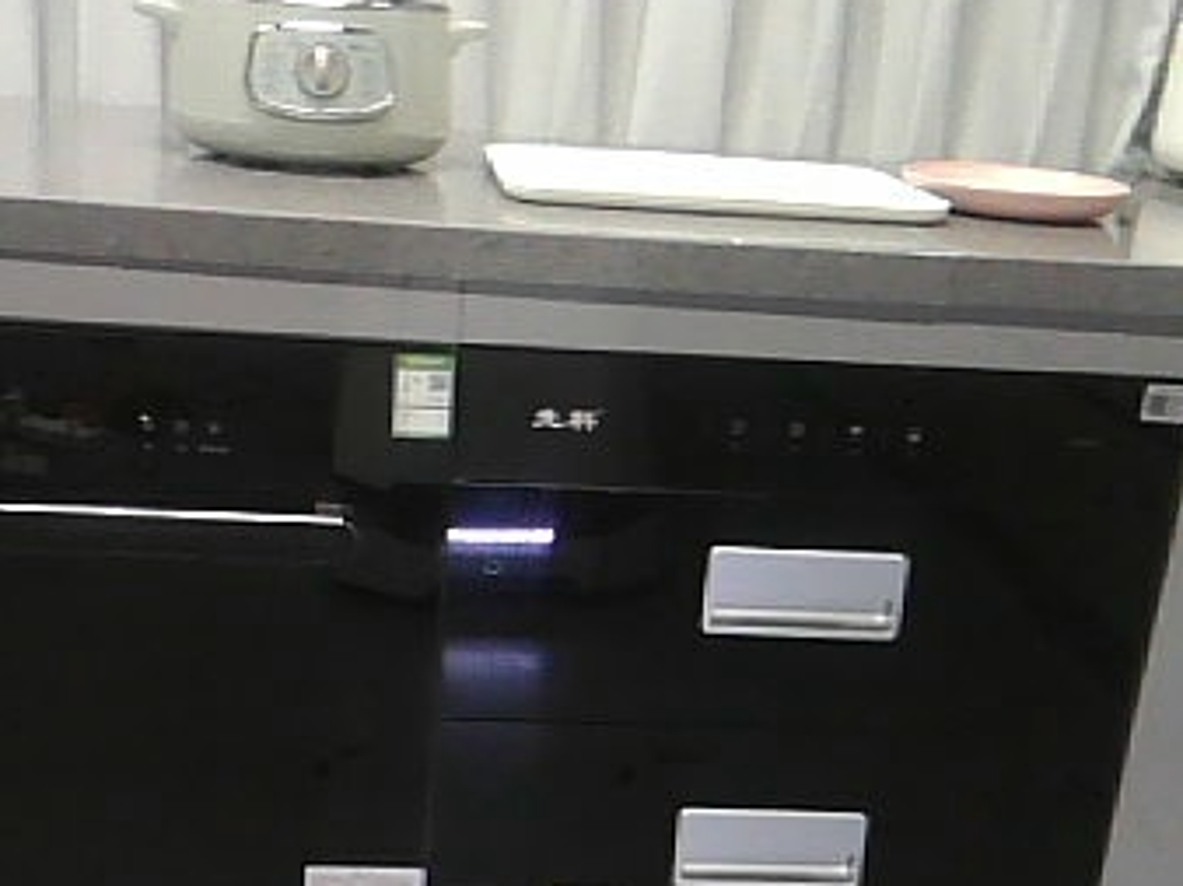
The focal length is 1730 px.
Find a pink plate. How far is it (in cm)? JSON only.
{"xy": [978, 187], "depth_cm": 146.3}
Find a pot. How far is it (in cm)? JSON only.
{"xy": [285, 75], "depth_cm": 138.9}
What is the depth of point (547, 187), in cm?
138.6
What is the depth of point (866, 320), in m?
1.316
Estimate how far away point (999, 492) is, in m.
1.381
